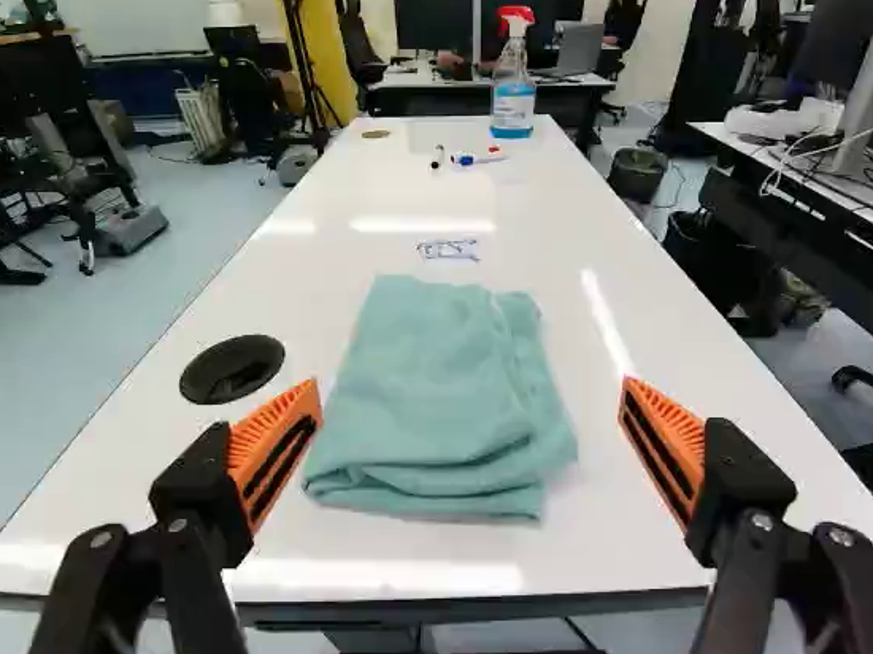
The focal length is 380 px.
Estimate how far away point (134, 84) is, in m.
4.14
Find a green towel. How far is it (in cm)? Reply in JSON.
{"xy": [443, 402], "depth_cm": 27.8}
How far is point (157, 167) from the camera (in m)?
3.21
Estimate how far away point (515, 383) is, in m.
0.30
